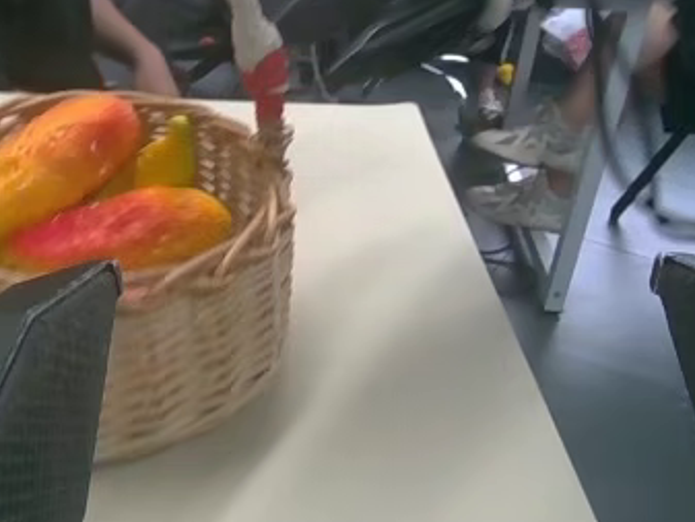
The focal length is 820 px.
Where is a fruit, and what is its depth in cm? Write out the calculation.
Position in the image: (64, 155)
Edge pixels: (26, 126), (73, 206)
Span in pixels = sqrt((73 - 26)^2 + (206 - 126)^2) = 93 px
Physical span ≈ 4.9 cm
Distance from the camera = focal length * physical span / span in pixels = 820 * 4.9 / 93 = 43.2 cm
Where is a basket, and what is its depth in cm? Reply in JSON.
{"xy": [203, 324], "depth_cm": 34.4}
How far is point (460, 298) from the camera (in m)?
0.490
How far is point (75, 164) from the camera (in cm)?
40.2
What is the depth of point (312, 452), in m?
0.374
